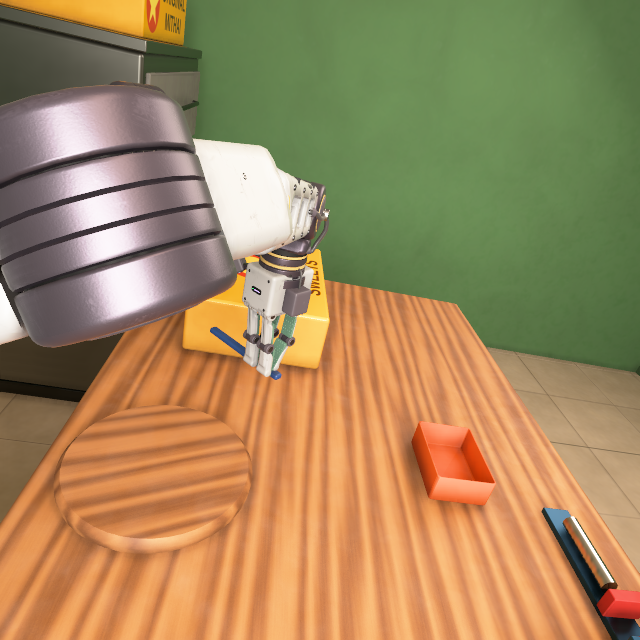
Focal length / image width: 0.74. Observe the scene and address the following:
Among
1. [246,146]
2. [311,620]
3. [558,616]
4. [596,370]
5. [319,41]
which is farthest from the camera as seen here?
[596,370]

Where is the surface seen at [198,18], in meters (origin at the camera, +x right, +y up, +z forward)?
(-0.595, 1.478, 2.348)

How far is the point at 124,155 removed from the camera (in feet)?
0.64

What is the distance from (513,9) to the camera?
238.8cm

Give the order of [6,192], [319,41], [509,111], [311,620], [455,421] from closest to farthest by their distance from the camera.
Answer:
[6,192]
[311,620]
[455,421]
[319,41]
[509,111]

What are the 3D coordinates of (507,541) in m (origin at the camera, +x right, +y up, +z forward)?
(0.314, -0.371, 0.802)

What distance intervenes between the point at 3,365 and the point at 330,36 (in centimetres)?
213.1

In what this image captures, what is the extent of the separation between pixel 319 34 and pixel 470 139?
0.98 meters

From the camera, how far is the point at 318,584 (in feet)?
2.17

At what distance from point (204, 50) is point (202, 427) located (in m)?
2.23

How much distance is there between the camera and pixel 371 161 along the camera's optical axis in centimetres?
269.8

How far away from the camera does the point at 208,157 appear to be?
26.5 centimetres

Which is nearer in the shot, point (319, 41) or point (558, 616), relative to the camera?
point (558, 616)

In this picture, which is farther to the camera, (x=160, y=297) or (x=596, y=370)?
(x=596, y=370)

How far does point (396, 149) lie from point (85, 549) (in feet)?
8.22

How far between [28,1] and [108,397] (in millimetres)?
1338

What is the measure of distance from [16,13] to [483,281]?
2.64 meters

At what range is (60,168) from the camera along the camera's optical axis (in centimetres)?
18.5

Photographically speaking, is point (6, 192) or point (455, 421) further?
point (455, 421)

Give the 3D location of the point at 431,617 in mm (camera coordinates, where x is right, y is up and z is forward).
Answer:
(152, -407, 655)

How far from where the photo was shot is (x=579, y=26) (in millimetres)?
2435

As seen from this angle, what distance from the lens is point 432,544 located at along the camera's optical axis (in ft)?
2.50

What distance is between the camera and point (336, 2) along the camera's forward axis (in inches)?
92.19
